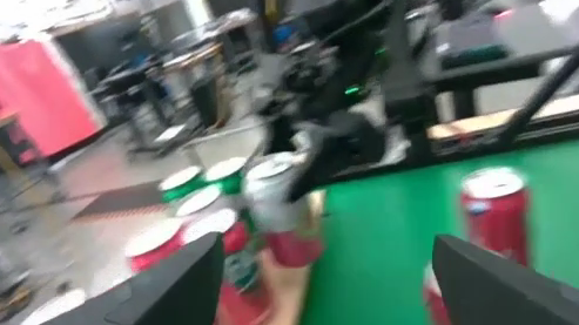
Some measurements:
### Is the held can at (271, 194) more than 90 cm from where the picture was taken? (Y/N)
N.

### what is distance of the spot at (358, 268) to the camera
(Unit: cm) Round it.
Around 50 cm.

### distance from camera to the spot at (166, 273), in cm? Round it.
Around 8 cm.

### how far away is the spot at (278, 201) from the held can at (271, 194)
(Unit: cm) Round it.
Around 1 cm.

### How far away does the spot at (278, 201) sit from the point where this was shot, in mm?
Around 386 mm.

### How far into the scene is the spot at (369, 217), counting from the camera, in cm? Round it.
Around 60 cm.

